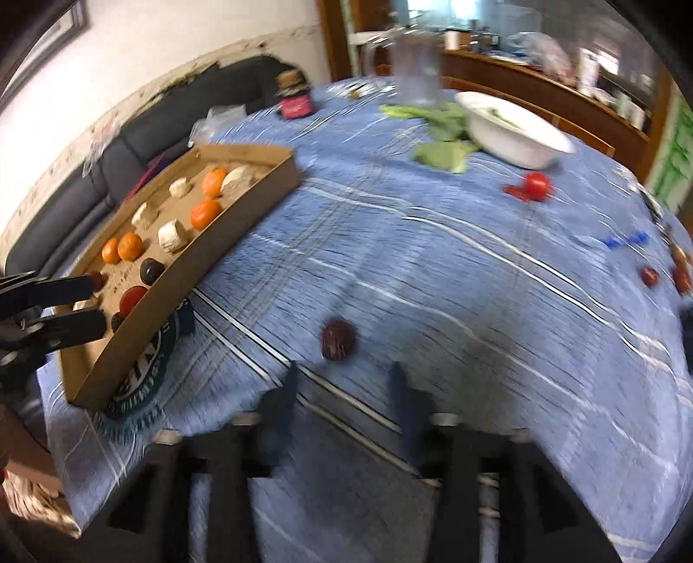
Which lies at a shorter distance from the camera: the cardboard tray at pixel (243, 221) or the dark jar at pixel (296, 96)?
The cardboard tray
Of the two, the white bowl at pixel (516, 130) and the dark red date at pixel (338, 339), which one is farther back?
The white bowl
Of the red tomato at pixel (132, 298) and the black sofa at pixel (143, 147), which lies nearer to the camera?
The red tomato
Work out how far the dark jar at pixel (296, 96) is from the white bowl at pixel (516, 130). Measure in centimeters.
Approximately 33.6 centimetres
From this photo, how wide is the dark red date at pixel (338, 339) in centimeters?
Approximately 2.1 centimetres
